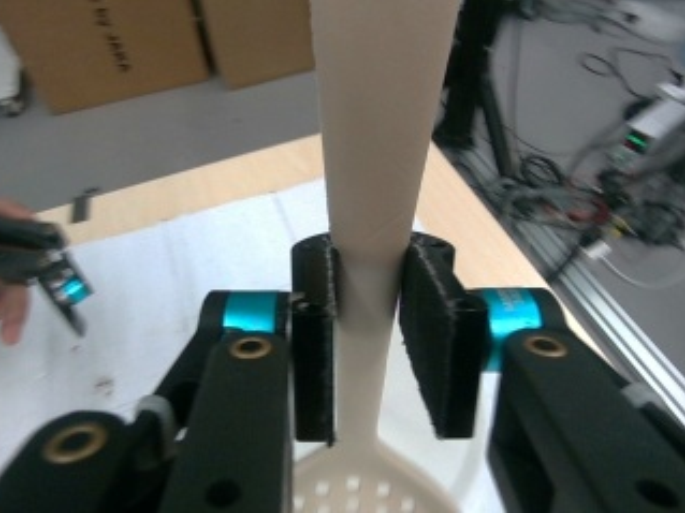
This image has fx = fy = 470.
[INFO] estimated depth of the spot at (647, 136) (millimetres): 1318
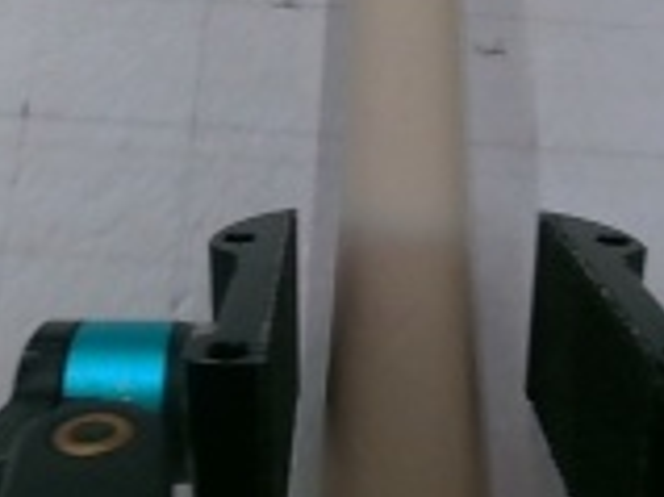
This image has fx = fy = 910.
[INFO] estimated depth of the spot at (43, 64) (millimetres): 129
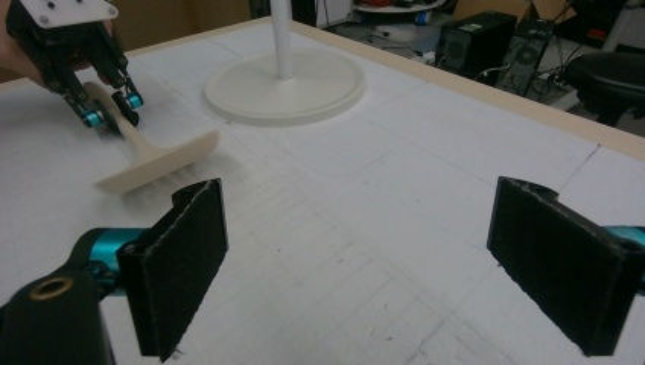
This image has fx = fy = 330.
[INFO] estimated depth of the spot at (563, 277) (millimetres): 72
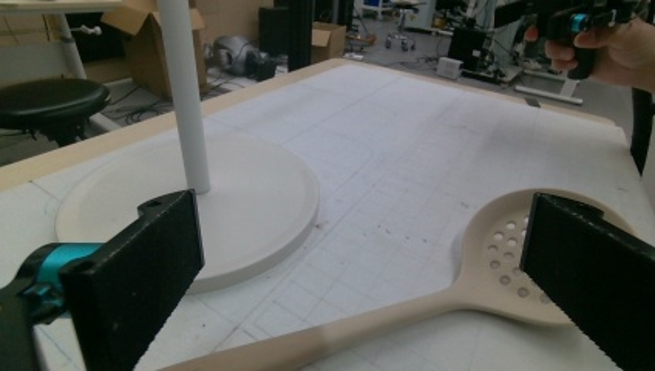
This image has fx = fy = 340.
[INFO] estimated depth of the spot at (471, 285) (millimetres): 235
